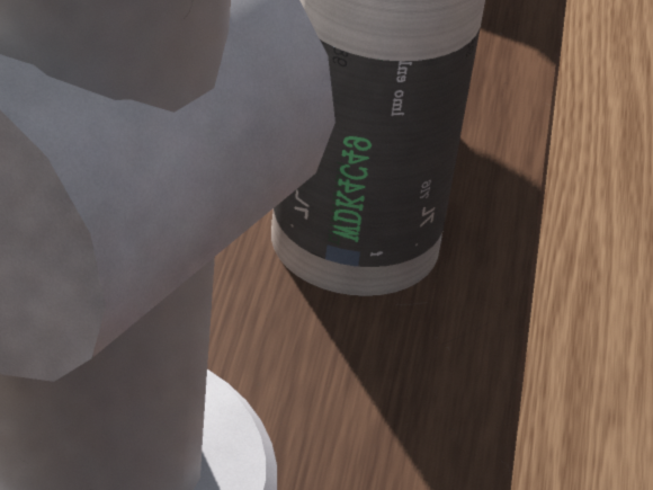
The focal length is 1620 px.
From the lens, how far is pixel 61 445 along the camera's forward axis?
18.15 inches

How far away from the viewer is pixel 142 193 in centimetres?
38.5

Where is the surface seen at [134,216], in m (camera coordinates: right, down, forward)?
(-0.046, -0.007, 0.384)

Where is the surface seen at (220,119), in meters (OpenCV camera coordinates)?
(-0.027, -0.031, 0.406)

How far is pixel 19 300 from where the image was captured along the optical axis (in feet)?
1.321

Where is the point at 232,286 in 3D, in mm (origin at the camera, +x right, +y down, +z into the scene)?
(-37, 16, 637)

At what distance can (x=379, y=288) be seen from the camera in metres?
0.640

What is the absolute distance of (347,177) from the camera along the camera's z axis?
60.5 cm

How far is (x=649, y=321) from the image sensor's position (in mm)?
1725

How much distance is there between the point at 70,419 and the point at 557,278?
135.0 cm

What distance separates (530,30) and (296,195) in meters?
0.228

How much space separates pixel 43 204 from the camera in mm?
377

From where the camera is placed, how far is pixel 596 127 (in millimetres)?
1990

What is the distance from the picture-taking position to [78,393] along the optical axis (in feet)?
1.465

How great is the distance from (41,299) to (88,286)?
2.0cm
